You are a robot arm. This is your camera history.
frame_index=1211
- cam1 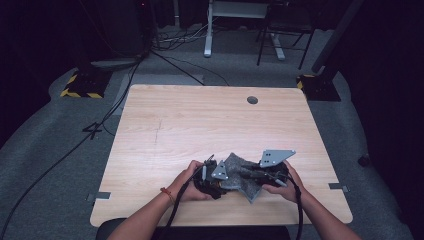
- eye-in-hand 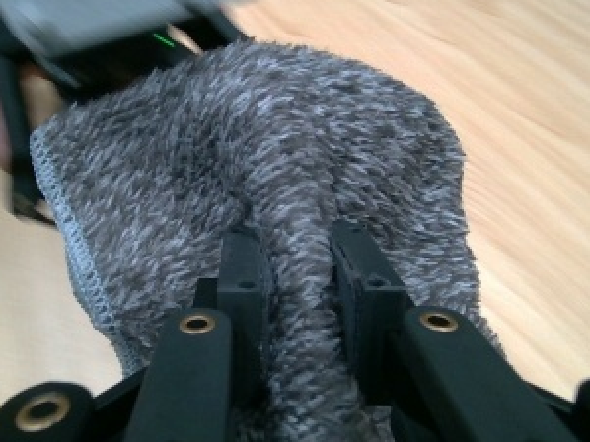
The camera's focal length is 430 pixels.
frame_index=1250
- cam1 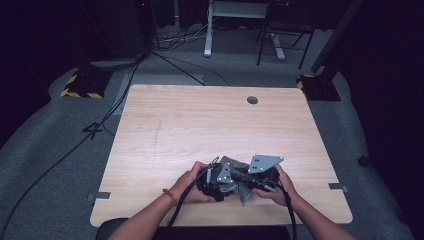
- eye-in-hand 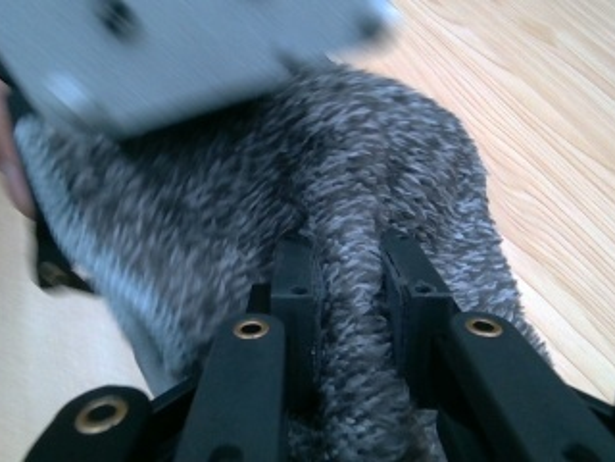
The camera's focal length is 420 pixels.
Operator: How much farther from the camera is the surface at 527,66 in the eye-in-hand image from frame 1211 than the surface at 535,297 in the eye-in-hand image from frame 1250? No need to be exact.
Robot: 12 cm
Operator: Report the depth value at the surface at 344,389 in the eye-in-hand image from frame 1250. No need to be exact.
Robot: about 8 cm
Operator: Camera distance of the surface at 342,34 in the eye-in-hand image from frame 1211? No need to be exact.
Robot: about 33 cm
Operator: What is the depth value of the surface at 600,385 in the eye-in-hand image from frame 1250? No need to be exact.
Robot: about 18 cm
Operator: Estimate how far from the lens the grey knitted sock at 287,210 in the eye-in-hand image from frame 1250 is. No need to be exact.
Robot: about 9 cm
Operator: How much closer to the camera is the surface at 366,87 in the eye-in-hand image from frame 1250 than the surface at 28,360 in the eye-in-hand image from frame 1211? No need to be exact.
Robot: 7 cm
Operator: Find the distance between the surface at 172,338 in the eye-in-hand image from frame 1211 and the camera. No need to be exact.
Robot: about 6 cm
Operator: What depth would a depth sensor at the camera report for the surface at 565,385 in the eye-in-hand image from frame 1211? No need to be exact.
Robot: about 18 cm
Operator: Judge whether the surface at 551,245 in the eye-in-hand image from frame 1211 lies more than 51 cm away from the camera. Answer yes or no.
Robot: no
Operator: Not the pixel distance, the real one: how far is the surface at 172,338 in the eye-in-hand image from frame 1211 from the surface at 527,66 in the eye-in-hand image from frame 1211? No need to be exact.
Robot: about 34 cm
